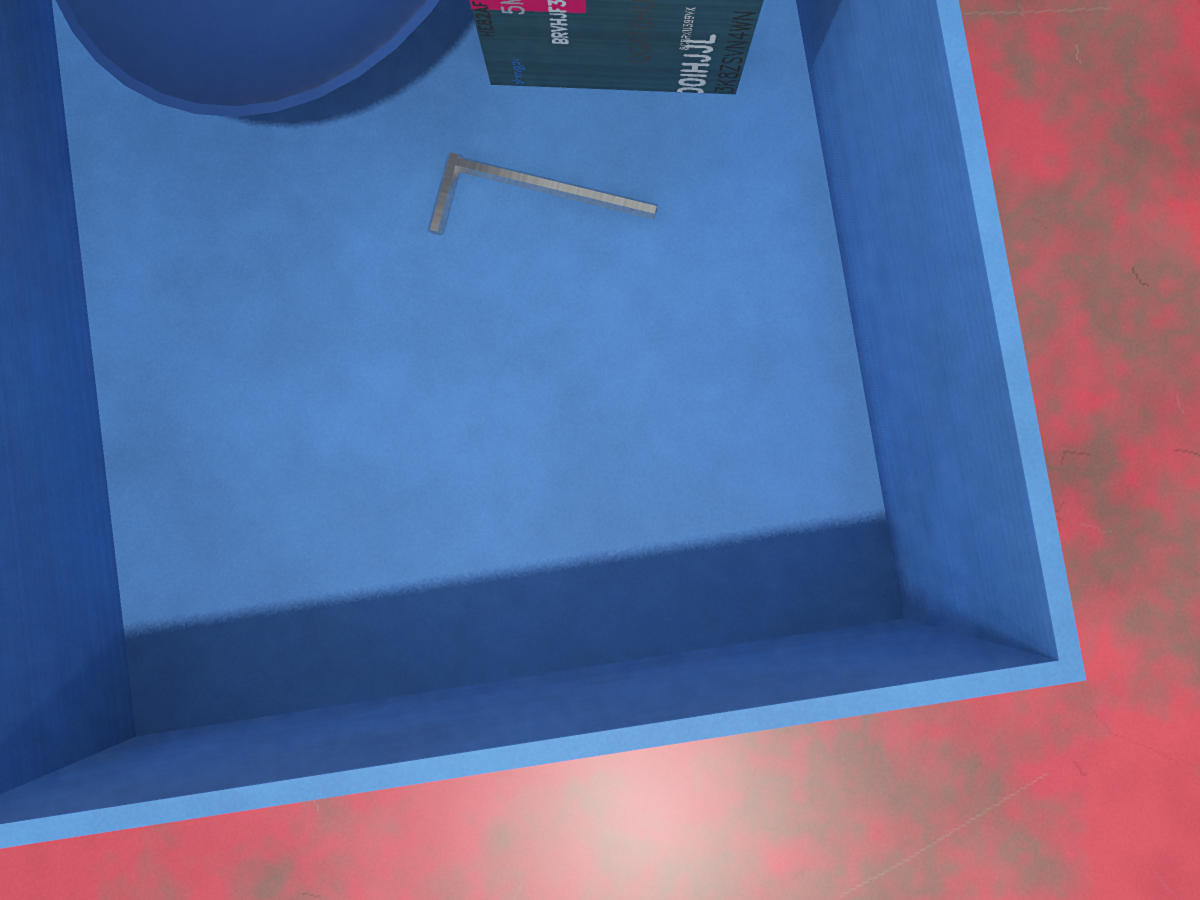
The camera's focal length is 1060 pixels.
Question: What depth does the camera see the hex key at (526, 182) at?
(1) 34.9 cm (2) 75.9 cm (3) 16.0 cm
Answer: (1)

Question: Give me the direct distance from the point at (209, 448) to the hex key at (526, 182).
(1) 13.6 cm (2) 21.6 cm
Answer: (1)

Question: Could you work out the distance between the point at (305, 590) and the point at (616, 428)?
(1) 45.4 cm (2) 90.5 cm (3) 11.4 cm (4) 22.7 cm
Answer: (3)

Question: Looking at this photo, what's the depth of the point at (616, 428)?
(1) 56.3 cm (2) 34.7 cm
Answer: (2)

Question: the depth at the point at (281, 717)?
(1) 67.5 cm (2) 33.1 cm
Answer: (2)

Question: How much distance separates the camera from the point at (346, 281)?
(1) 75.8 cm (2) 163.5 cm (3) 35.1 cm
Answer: (3)

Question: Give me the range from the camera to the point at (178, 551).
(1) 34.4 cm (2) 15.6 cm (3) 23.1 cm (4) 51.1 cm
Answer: (1)

